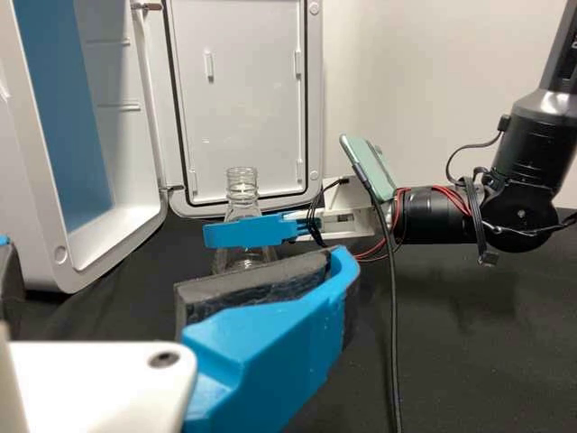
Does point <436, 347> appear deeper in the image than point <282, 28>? No.
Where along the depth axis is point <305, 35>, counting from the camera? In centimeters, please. 62.9
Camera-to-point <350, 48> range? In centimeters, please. 71.4
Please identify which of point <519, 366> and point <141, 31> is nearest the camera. point <519, 366>
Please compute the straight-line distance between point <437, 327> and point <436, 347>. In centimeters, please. 3.1
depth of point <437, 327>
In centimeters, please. 39.0
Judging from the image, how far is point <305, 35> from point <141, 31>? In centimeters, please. 24.0
